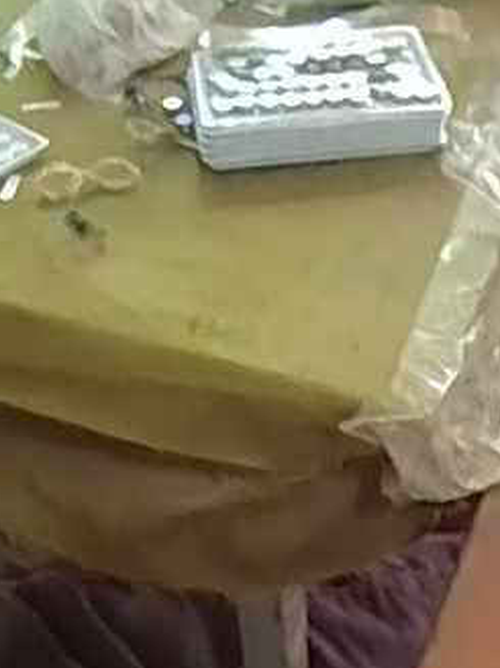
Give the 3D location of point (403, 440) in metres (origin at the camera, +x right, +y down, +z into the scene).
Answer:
(0.063, 0.043, 0.499)

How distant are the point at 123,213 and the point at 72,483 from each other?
15.3 centimetres

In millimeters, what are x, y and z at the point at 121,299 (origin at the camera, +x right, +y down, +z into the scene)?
(-61, -17, 567)

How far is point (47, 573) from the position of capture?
947mm

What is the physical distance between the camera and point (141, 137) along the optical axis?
67.0 cm

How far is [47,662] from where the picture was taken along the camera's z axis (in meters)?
0.896

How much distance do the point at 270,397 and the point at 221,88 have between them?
0.763 feet

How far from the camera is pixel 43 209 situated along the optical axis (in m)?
0.635

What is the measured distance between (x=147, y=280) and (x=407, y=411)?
0.151m

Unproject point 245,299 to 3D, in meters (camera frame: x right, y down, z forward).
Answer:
(-0.002, -0.017, 0.562)

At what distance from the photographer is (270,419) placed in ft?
1.696

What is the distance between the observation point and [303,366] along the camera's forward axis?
1.713 ft

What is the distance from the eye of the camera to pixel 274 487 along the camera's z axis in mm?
568

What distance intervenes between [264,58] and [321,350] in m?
0.231

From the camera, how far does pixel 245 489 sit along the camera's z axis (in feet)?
1.902

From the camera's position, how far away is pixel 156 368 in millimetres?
519
